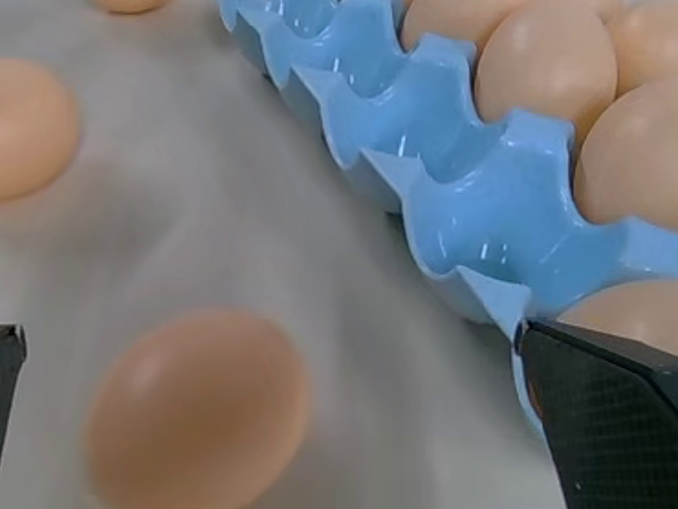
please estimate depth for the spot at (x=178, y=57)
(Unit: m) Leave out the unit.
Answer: 0.288
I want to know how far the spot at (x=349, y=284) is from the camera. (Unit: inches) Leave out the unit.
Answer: 7.9
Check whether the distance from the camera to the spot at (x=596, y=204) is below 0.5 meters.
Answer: Yep.
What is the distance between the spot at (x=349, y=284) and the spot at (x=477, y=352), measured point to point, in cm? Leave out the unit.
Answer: 3.8
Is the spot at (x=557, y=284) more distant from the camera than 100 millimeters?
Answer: Yep.
